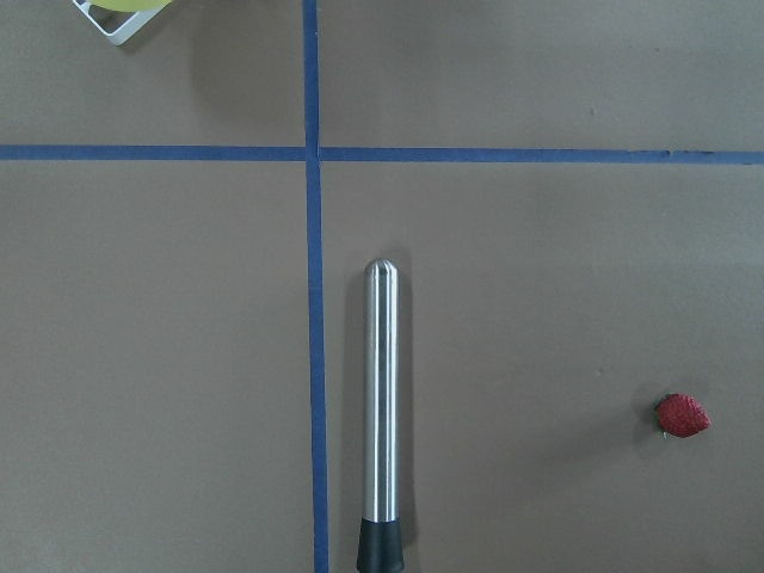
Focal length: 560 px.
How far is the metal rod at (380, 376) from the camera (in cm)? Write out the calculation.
Physical size ≈ 17.3 cm
Edges: (380, 259), (380, 522)
Size in pixels = 522 - 259 = 263 px
Distance = focal length × physical size / size in pixels = 560 × 17.3 / 263 = 36.8 cm
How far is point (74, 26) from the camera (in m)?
0.364
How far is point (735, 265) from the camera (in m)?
0.418
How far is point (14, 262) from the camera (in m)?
0.358
